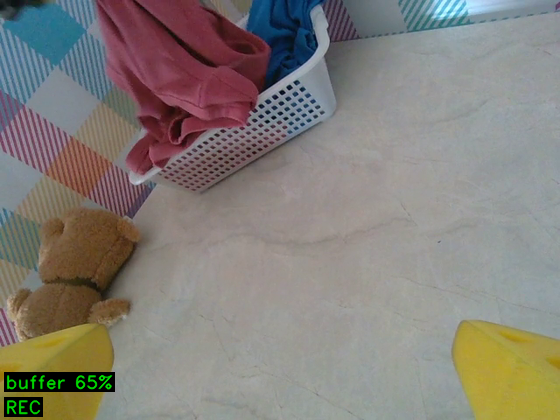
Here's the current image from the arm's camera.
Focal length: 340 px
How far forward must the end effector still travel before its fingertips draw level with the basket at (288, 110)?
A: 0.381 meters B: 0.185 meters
A: 0.381 meters
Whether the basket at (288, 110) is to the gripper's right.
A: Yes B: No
A: Yes
